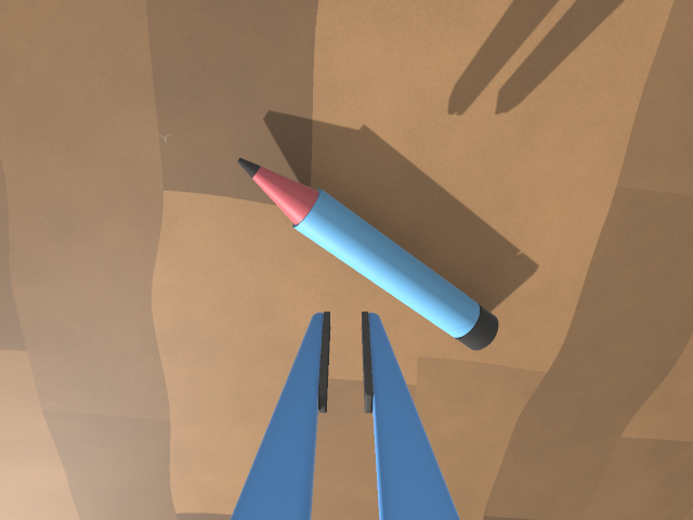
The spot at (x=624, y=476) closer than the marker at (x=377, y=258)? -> nope
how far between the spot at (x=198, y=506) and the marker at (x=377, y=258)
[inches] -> 6.0 in
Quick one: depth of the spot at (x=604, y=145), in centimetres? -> 15.1 cm
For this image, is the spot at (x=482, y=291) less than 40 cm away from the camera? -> yep
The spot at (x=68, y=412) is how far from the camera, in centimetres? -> 19.7 cm
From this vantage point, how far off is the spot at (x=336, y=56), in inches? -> 5.4 in
